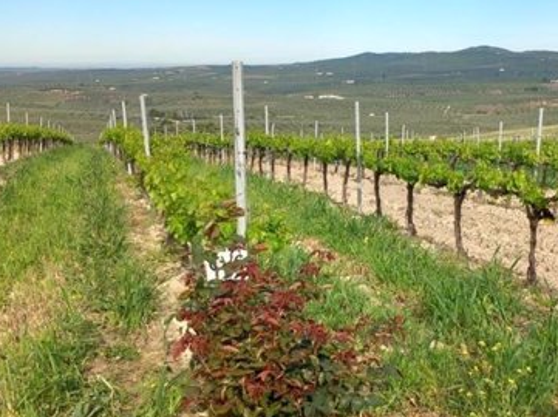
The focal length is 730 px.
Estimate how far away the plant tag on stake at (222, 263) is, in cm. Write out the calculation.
Opposite edges: (204, 260), (242, 260)
Physical span ≈ 19.7 cm
Apparent span = 242 - 204 = 38 px
Depth = focal length · physical span / apparent span = 730 · 19.7 / 38 = 378.4 cm
